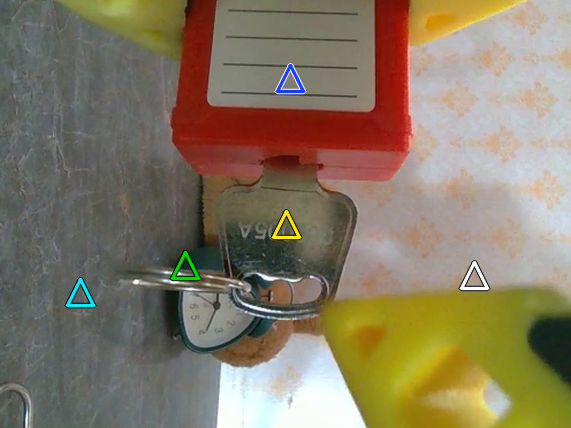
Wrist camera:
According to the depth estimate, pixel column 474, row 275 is 63.2 cm from the camera.
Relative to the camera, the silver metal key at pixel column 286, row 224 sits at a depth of 7.6 cm.
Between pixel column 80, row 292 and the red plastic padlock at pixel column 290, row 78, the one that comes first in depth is the red plastic padlock at pixel column 290, row 78.
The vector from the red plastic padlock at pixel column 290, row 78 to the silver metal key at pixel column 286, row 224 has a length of 2.4 cm.
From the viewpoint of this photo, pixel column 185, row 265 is 42.6 cm away.
